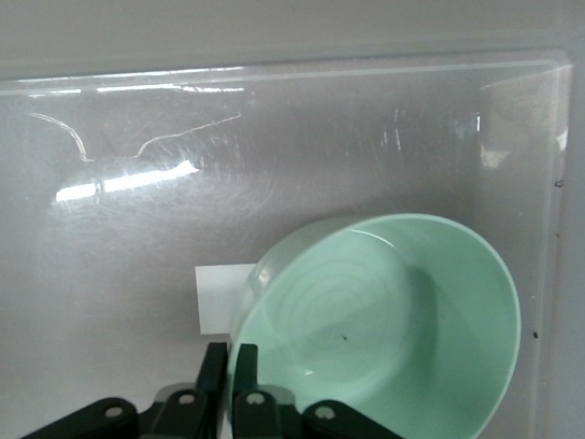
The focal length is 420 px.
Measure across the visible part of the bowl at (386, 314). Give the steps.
Physical size ≈ 10.9 cm
Opposite edges: (252, 271), (514, 364)
Size in pixels = √((514 − 252)² + (364 − 271)²) = 278 px
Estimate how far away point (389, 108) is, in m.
0.186
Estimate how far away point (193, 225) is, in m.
0.197
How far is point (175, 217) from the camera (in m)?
0.197
